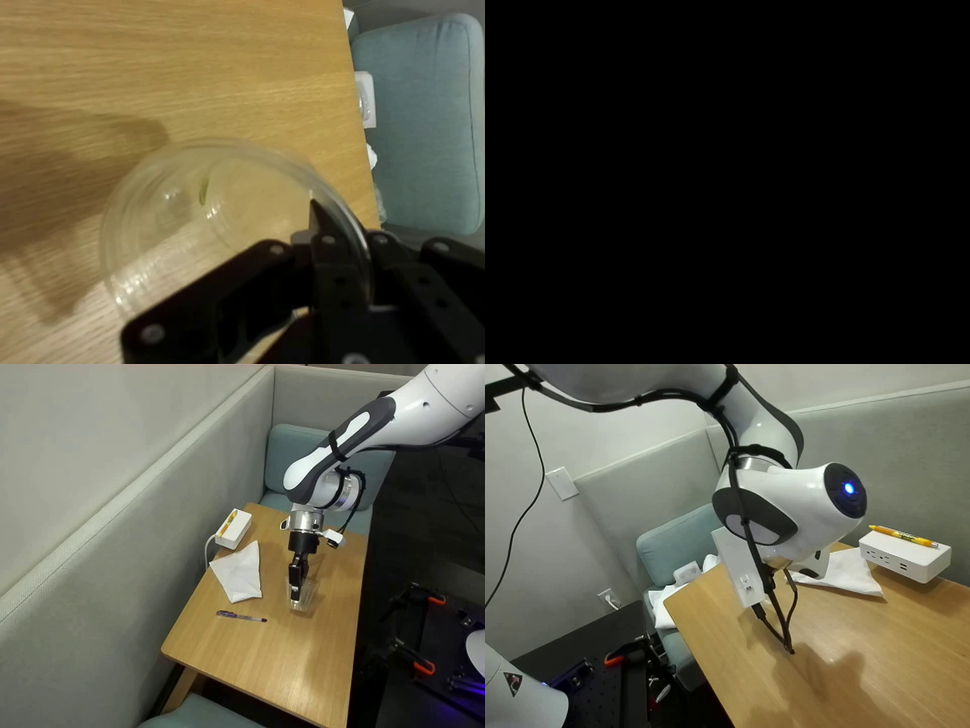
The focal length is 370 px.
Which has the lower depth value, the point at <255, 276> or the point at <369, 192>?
point at <255, 276>
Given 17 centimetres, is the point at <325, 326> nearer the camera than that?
Yep
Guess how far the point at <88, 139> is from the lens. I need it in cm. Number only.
18.2
